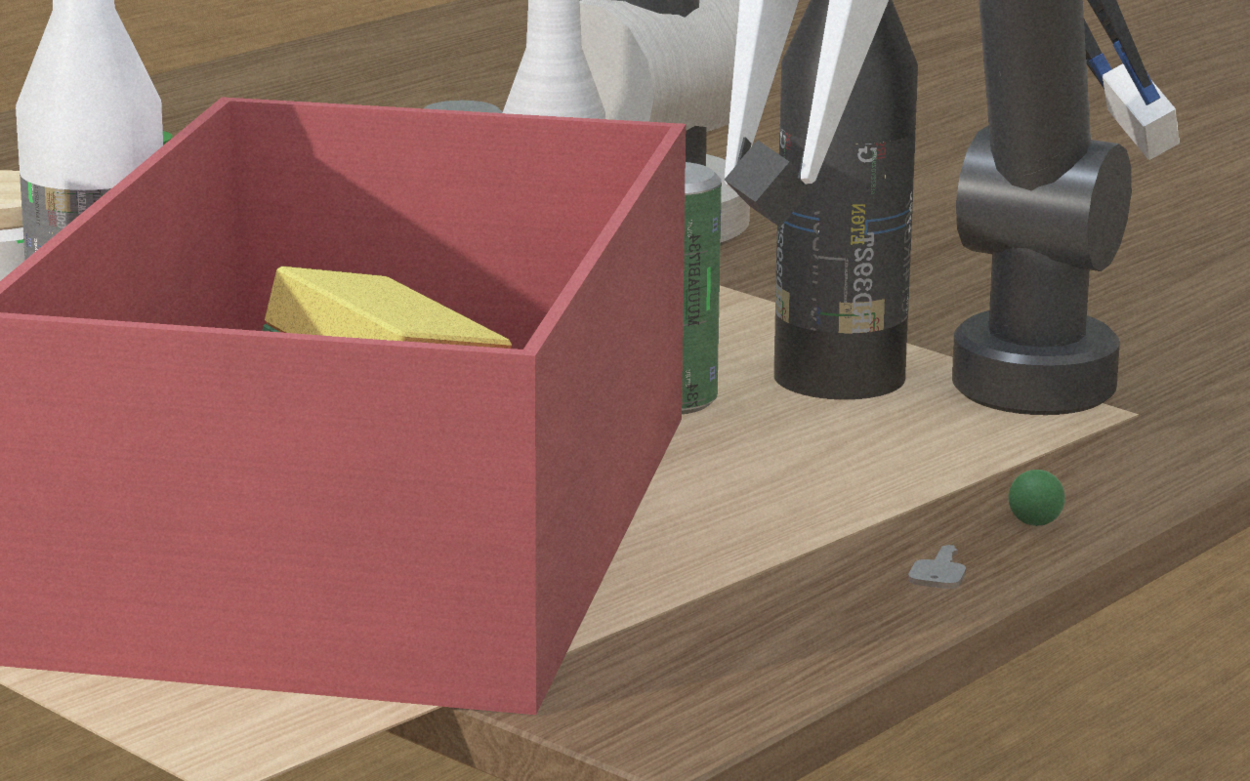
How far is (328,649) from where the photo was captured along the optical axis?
1422mm

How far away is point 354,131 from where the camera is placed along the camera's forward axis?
1.736m

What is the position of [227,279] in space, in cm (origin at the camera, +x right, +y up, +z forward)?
(-22.1, 6.2, 176.2)

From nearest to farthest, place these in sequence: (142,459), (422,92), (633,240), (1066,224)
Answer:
(142,459)
(633,240)
(1066,224)
(422,92)

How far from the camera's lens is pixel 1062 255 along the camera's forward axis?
68.98 inches

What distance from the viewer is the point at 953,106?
2398mm

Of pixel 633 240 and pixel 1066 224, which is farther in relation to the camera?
pixel 1066 224

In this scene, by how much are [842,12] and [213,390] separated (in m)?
0.333

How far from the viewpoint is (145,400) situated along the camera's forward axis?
4.584 feet

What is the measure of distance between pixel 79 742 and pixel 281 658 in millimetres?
2017

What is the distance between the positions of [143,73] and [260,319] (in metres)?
0.181

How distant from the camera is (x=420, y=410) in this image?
4.508 ft

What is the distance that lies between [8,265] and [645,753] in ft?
1.839

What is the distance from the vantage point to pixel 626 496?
1.605 m

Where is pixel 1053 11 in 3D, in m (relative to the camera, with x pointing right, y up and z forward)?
(0.226, 0.201, 1.678)

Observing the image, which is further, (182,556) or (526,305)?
(526,305)

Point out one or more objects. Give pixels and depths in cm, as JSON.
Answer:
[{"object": "ball", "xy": [1036, 497], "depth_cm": 161.0}]

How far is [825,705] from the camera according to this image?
4.686 ft
